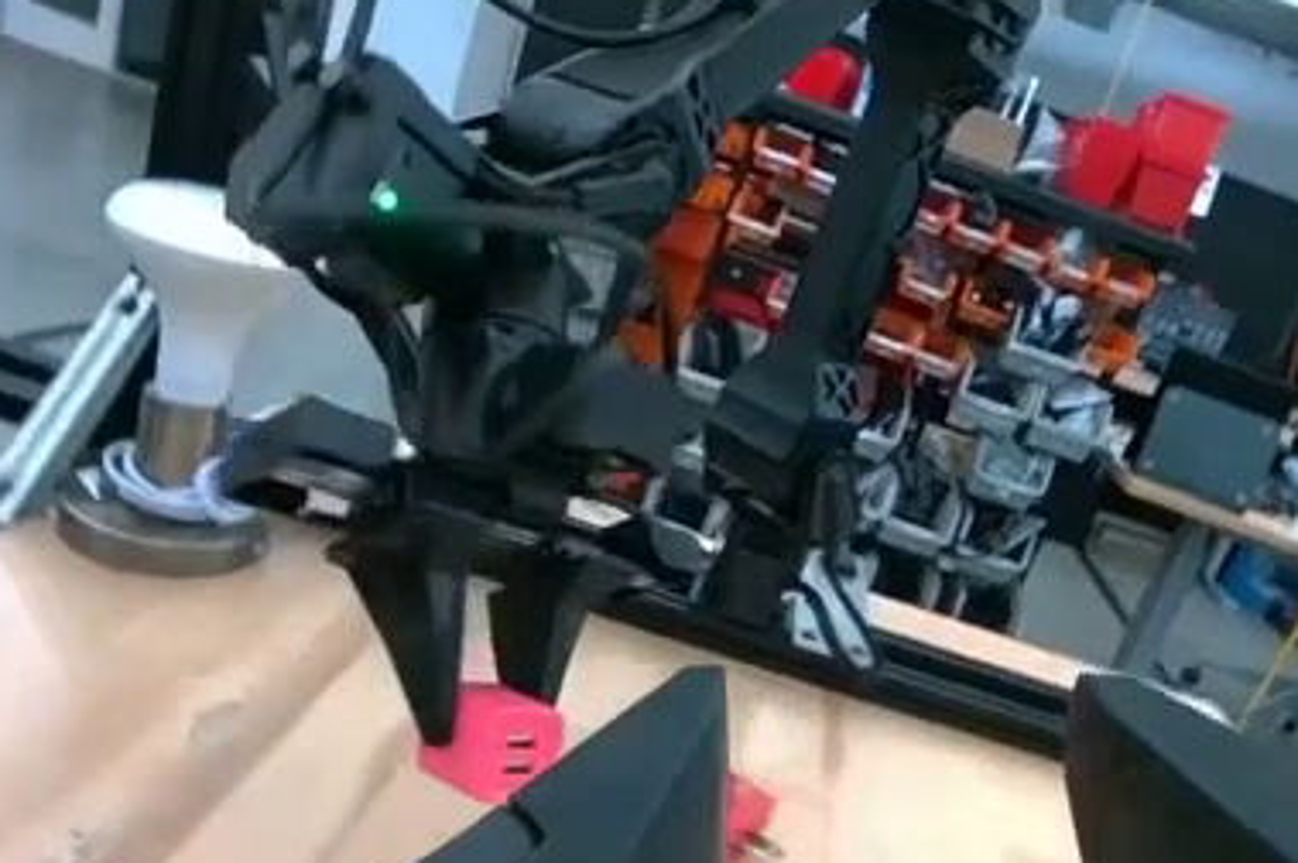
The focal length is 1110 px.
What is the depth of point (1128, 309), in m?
2.219
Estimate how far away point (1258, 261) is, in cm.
477.1
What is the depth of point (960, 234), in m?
2.161
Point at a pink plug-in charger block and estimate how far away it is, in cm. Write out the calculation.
Location: (512, 731)
Edge pixels: (469, 791), (518, 693)
Apparent size = √((518 − 469)² + (791 − 693)²) = 110 px
Actual size ≈ 3.7 cm
Depth = focal length × actual size / apparent size = 1110 × 3.7 / 110 = 37.3 cm
